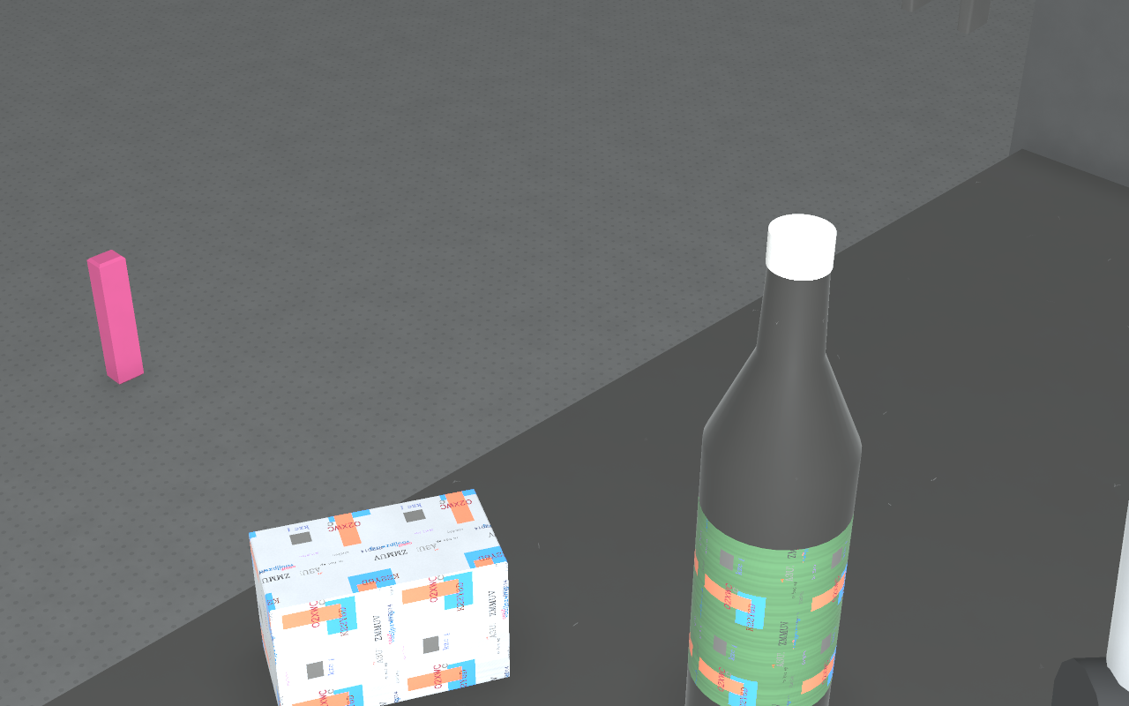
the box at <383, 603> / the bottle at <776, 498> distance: 22 cm
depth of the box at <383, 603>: 85 cm
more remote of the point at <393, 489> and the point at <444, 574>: The point at <393, 489>
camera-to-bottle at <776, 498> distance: 75 cm
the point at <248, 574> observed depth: 213 cm
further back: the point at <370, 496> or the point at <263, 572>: The point at <370, 496>
